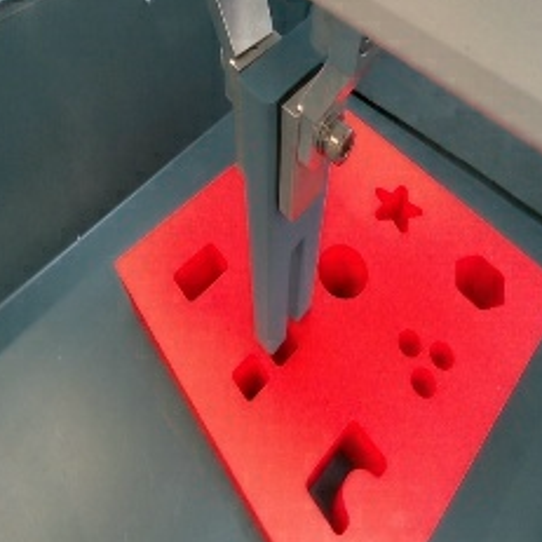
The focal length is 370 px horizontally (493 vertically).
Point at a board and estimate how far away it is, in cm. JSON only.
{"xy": [191, 334], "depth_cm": 24.0}
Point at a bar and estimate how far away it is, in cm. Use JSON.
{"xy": [263, 228], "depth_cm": 15.7}
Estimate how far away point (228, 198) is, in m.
0.29
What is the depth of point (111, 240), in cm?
33.9
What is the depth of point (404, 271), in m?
0.26
